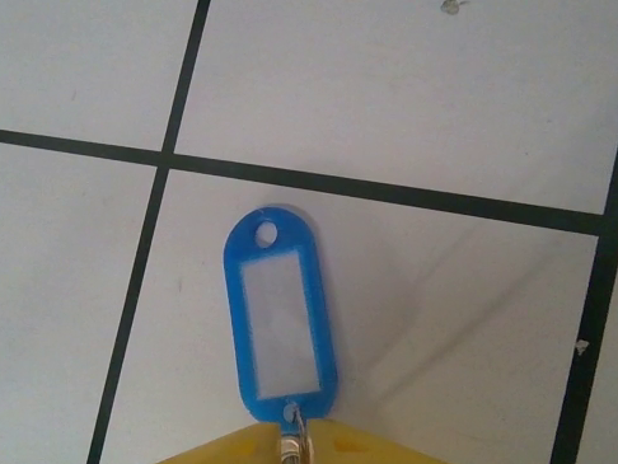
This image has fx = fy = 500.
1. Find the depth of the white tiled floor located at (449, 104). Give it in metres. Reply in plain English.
The camera is separated from the white tiled floor located at (449, 104) by 0.106 m.
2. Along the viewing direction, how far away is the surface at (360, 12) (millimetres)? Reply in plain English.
The distance from the camera to the surface at (360, 12) is 117 mm.
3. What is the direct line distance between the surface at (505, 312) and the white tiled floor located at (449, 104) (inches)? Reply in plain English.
The 3D distance between the surface at (505, 312) and the white tiled floor located at (449, 104) comes to 1.7 in.
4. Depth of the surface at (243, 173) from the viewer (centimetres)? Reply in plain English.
The surface at (243, 173) sits 12.0 cm from the camera.
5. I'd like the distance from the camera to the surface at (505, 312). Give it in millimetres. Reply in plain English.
Relative to the camera, the surface at (505, 312) sits at a depth of 96 mm.
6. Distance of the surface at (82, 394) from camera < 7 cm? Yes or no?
No.
